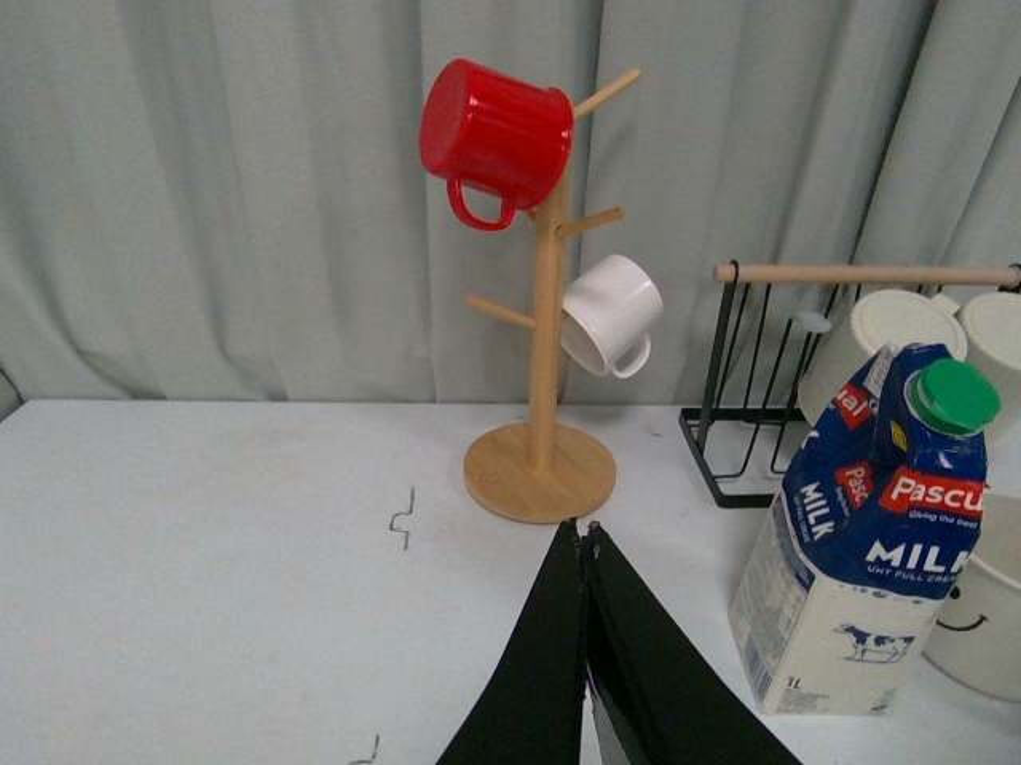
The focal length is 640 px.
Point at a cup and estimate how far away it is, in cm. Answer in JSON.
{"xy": [611, 303], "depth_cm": 46.1}
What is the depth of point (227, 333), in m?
0.577
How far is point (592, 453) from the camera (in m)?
0.541
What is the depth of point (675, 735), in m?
0.060
